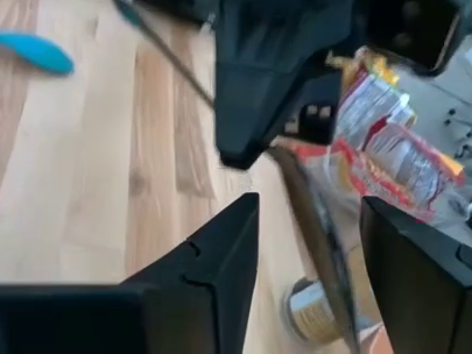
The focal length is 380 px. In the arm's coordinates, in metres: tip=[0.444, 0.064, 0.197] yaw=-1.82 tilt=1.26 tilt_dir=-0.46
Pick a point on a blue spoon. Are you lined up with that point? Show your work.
Blue spoon: pixel (32, 47)
Spot straight below the gripper: below the image
Offset right in the image ≈ -0.151 m
Offset up in the image ≈ 0.235 m
Image right, in the arm's axes = (cos(yaw), sin(yaw)) = (cos(-1.82), sin(-1.82)) = (-0.247, -0.969)
Image up, in the arm's axes = (-sin(yaw), cos(yaw)) = (0.969, -0.247)
Move = offset right * image right + offset up * image up = -0.151 * (-0.247, -0.969) + 0.235 * (0.969, -0.247) = (0.265, 0.088) m
Goal = tip + move = (0.444, 0.064) + (0.265, 0.088) = (0.709, 0.152) m
Length of the move = sqrt(0.265^2 + 0.088^2) = 0.279 m
Lined up (within 0.02 m)? 0.279 >= 0.02, so no
